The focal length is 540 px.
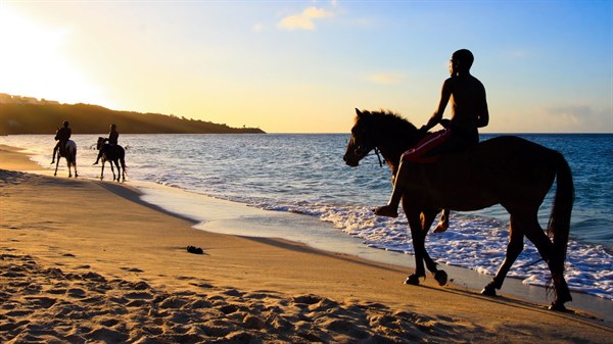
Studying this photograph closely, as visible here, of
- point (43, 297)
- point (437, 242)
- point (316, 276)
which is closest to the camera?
point (43, 297)

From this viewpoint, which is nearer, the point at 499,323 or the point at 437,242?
the point at 499,323

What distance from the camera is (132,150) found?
66.6m

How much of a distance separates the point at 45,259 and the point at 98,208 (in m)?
7.07

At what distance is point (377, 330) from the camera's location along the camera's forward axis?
454 centimetres

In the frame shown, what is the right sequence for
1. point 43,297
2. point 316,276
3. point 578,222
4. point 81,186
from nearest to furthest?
point 43,297 → point 316,276 → point 578,222 → point 81,186

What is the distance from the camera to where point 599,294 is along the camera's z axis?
729 cm

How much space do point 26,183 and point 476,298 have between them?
1560 centimetres

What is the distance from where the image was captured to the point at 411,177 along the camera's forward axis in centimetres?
681

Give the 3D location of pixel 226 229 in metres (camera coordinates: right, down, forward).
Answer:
(-1.77, 1.27, 11.84)

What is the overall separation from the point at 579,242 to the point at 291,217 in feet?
22.8

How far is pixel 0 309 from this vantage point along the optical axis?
4457 millimetres

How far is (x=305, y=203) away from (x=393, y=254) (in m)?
8.08

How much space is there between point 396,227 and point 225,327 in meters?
8.71

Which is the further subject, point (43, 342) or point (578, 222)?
point (578, 222)

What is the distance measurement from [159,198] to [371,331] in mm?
14152

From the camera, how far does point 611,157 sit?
52.9 meters

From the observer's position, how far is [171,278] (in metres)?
6.20

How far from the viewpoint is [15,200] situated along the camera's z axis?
13023 mm

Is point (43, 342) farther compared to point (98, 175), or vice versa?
point (98, 175)

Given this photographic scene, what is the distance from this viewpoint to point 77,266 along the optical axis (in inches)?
249

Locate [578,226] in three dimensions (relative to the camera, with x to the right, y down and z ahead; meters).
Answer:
(6.99, 1.39, 13.75)

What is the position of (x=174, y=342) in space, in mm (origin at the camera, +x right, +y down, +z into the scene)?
(-1002, 1292, 4055)
